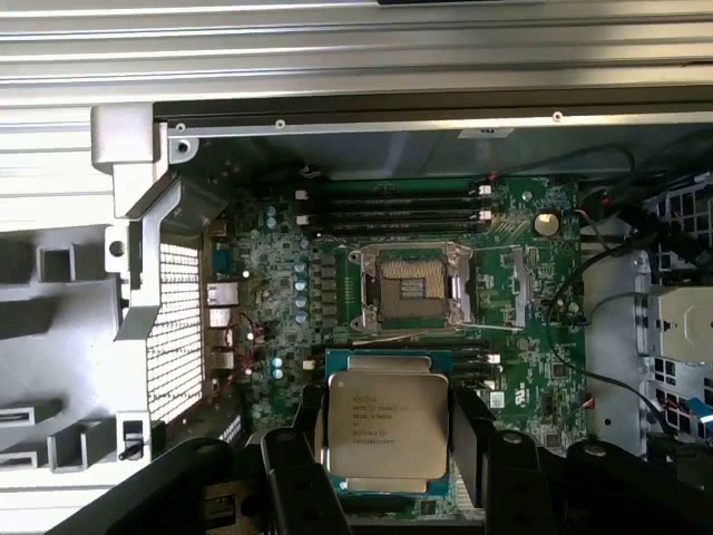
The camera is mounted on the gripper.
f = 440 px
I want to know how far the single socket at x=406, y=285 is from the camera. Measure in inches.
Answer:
About 14.5 in
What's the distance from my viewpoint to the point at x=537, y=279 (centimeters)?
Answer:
About 37.0 cm
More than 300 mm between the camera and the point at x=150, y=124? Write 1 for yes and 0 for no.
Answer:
0
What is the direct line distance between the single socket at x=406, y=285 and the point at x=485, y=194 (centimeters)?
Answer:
About 9.9 cm
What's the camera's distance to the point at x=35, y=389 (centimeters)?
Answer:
About 37.8 cm
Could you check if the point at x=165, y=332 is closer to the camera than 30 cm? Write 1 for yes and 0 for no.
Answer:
1
